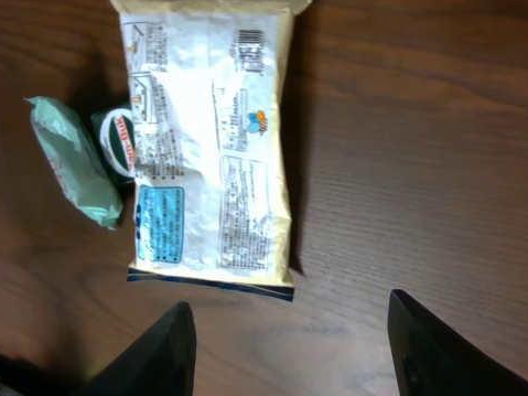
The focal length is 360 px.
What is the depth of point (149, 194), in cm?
25.2
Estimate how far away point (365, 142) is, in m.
0.243
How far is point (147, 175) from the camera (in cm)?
24.9
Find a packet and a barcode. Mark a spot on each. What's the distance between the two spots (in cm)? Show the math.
Packet: pixel (66, 143), depth ≈ 28.7 cm
Barcode: pixel (249, 38), depth ≈ 21.0 cm
Difference across the image ≈ 16.3 cm
Depth difference = 28.7 - 21.0 = 7.7 cm
Distance = √(difference across the image² + depth difference²) = √(16.3² + 7.7²) = 18.0 cm
